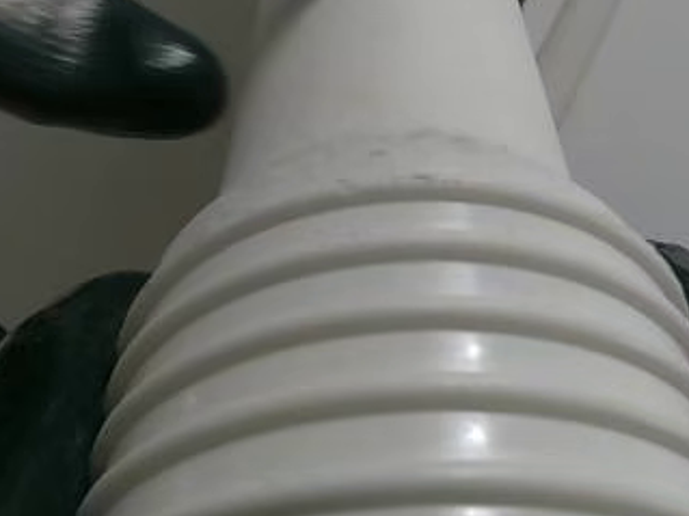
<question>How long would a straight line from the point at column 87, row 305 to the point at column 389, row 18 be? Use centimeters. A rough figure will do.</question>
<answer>4</answer>
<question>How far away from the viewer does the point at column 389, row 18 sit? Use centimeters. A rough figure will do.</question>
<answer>9</answer>
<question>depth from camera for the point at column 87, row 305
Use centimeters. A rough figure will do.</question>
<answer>8</answer>
